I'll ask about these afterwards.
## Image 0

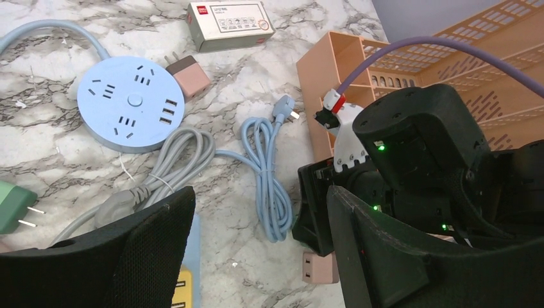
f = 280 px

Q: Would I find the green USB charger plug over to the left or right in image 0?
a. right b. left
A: b. left
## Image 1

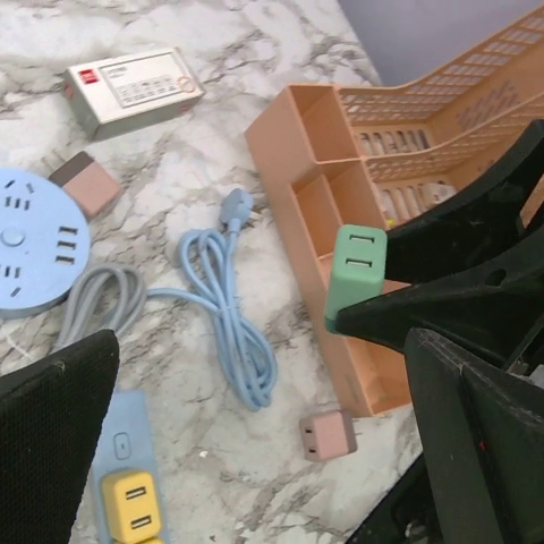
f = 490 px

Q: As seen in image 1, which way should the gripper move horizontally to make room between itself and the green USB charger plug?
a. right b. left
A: b. left
